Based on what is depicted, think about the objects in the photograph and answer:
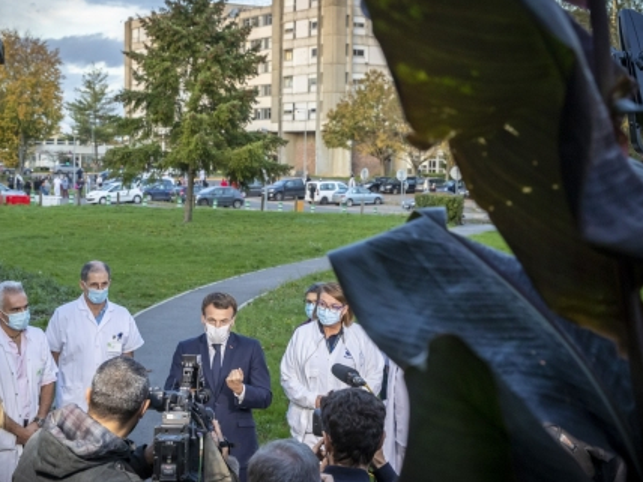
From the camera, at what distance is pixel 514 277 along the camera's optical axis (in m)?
1.19

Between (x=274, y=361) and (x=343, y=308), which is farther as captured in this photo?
(x=274, y=361)

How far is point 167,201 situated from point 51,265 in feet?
117

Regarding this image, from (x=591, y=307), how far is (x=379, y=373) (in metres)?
6.21

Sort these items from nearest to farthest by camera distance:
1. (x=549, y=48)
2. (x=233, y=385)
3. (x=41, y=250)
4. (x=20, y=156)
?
(x=549, y=48)
(x=233, y=385)
(x=41, y=250)
(x=20, y=156)

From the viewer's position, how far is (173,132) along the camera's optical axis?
1460 inches

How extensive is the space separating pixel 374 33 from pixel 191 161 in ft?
115

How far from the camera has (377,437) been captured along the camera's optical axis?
3963 mm

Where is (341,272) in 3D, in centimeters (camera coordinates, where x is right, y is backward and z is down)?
(2, -114, 4)

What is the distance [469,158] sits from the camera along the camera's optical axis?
108cm

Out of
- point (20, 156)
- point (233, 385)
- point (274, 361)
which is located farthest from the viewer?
point (20, 156)

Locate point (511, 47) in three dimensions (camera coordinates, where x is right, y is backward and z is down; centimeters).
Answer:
(20, -98, -20)

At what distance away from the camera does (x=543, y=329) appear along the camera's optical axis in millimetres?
1135

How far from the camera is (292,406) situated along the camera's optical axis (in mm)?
7197

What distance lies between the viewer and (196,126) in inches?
1426

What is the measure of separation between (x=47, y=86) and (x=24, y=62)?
10.6ft

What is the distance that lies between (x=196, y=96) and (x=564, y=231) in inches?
1422

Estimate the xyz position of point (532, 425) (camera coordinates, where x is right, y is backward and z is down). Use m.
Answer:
(0.22, -1.01, 0.20)

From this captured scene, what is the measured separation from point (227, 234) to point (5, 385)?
23515mm

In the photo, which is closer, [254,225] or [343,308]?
[343,308]

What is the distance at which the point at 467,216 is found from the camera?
3920 cm

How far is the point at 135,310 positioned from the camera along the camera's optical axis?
50.5 ft

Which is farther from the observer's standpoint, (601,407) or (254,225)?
(254,225)
